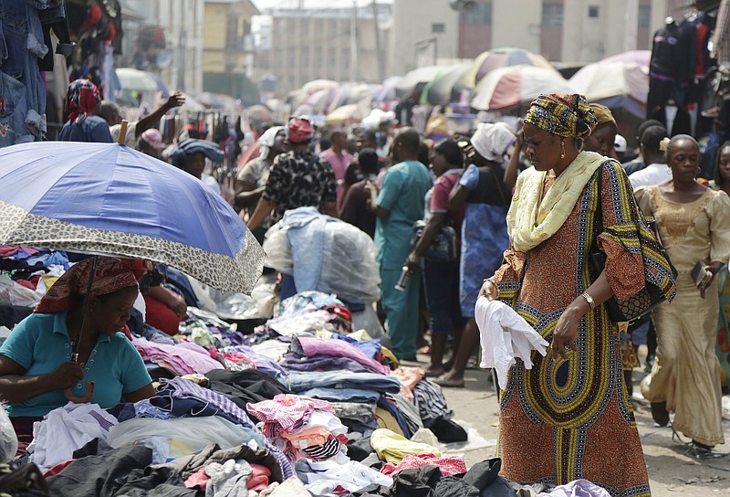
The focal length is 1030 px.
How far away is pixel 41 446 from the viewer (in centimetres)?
380

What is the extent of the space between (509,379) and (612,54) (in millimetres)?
51143

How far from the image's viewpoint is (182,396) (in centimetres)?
417

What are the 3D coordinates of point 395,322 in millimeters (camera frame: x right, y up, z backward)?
(272, -662, -9195)

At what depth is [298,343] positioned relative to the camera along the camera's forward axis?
598cm

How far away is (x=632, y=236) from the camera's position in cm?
401

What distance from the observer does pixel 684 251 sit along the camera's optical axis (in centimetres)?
633

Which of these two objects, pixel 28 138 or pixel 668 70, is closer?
pixel 28 138

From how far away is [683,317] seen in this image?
635 centimetres

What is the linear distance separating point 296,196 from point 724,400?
3612 mm

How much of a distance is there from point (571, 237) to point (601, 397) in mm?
646

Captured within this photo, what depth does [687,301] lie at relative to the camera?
249 inches

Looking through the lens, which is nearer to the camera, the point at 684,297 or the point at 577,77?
the point at 684,297

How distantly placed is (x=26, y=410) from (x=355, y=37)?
60646 millimetres

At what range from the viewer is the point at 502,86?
1517 cm

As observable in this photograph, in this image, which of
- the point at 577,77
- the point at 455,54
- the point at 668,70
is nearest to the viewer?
the point at 668,70

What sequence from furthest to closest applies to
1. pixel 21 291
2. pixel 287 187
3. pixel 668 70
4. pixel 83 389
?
pixel 668 70, pixel 287 187, pixel 21 291, pixel 83 389

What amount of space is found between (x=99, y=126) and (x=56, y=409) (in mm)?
3470

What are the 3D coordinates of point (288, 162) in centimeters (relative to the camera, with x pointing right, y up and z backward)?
(-61, 69, -824)

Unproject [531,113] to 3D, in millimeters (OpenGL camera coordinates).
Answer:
(662, 535, -4105)

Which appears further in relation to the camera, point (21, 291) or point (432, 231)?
point (432, 231)

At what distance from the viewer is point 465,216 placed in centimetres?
814

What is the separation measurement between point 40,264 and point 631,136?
1327 centimetres
